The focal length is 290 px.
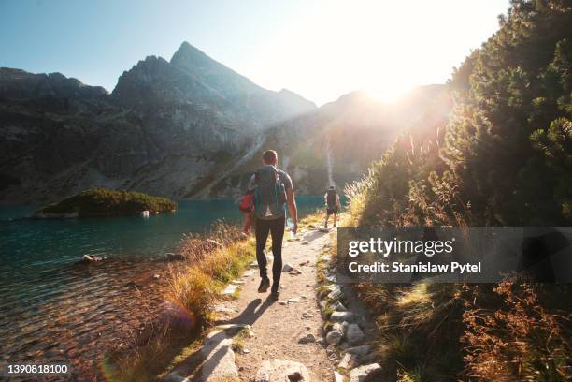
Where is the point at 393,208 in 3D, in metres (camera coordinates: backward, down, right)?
(-8.30, 0.50, 3.12)

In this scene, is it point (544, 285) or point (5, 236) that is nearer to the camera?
point (544, 285)

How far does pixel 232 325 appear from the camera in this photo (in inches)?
222

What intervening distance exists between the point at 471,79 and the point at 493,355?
19.7 feet

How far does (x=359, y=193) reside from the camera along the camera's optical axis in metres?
12.4

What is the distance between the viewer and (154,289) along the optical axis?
39.5 feet

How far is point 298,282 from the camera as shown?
8586 millimetres

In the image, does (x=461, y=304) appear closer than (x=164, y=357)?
Yes

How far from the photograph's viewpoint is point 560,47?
169 inches

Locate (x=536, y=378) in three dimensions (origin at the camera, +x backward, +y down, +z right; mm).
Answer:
(-2486, 1624, 2175)

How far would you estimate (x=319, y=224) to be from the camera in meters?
22.5

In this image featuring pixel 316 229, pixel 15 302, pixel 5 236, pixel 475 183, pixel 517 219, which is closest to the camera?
pixel 517 219

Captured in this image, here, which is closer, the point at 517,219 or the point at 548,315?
the point at 548,315

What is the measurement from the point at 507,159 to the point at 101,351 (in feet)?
31.0

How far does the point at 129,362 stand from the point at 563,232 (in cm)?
666

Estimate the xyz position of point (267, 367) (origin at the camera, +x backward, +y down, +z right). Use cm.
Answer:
(-434, 266, -28)

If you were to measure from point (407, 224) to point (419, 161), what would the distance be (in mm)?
3243

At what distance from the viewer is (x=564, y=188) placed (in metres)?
3.49

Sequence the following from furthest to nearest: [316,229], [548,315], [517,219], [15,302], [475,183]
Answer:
[316,229], [15,302], [475,183], [517,219], [548,315]

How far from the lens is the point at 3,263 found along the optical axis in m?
20.2

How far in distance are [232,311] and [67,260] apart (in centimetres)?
2016

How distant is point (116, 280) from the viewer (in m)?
14.5

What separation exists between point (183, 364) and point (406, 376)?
3.28m
